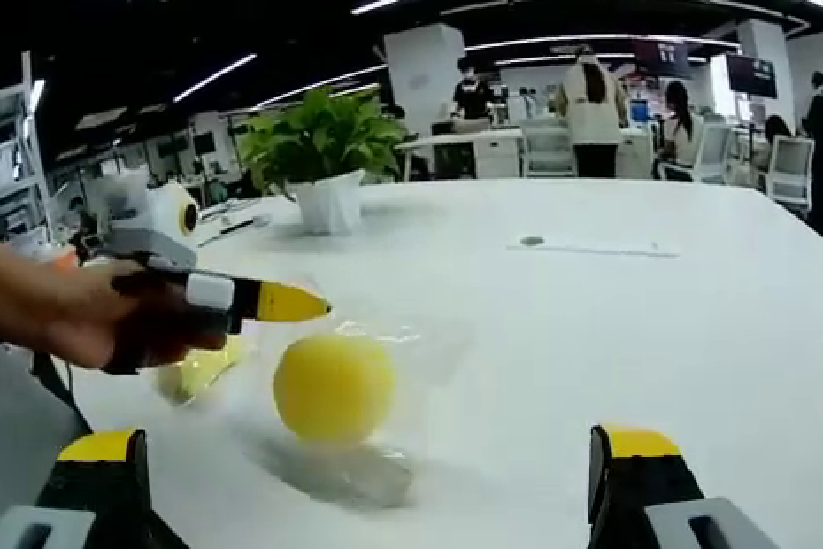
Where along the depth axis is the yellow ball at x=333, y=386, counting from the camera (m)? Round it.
0.24 m or so.
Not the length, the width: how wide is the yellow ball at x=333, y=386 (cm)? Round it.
Something like 9 cm.
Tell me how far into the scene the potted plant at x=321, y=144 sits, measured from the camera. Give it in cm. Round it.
It's 67 cm away.
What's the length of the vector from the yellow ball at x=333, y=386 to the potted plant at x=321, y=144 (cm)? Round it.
About 53 cm.
